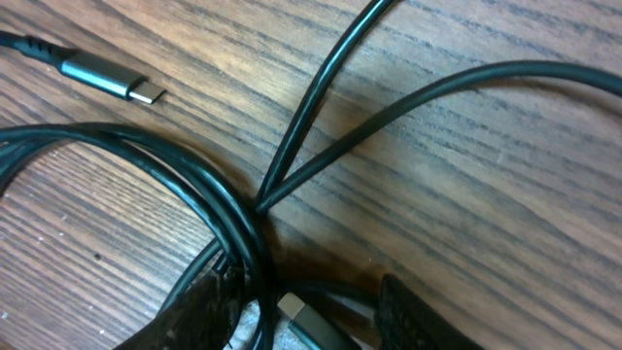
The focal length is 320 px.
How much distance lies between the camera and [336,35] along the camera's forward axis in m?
0.10

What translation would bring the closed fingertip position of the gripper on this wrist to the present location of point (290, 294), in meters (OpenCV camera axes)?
(-0.006, 0.004, 0.007)

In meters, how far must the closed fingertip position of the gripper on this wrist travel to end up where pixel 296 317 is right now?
0.01

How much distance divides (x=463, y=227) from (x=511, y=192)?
0.68 inches

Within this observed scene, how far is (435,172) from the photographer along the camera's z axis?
0.10m

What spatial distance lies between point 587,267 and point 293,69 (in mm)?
106

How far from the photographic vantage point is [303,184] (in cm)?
10.2

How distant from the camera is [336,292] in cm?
10.2

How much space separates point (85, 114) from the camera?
11.1cm

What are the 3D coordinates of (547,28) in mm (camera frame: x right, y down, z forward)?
(67, -41, 88)

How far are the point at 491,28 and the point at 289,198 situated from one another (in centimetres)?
7.8

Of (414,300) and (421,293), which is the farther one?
(421,293)

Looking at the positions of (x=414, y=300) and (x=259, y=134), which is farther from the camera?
(x=259, y=134)

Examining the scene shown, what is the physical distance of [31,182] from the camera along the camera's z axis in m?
0.12

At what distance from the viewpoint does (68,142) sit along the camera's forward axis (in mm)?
113

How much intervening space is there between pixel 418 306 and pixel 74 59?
0.12 meters

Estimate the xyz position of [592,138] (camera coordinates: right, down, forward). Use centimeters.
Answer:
(8.1, -1.0, 8.9)

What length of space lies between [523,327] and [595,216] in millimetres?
39

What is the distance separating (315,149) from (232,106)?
30 millimetres

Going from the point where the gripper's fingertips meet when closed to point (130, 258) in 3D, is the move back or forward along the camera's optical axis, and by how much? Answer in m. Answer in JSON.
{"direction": "forward", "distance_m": 0.019}

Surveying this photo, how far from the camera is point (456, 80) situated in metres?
0.09

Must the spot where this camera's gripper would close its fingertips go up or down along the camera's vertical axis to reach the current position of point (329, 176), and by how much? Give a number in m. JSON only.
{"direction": "up", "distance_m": 0.034}

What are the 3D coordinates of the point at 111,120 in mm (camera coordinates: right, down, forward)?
(-69, -19, 110)

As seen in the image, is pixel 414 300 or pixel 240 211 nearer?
pixel 414 300

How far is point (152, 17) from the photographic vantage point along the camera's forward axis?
104 mm
